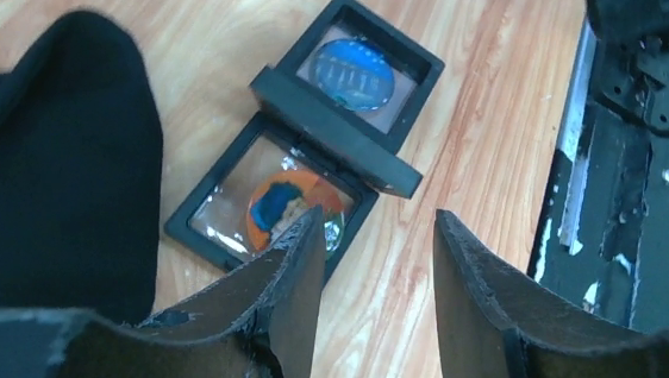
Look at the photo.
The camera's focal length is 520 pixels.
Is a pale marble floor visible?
No
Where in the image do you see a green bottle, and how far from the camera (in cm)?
No green bottle in view
Locate any tray and estimate the distance from the camera (cm).
(182, 216), 22.0 centimetres
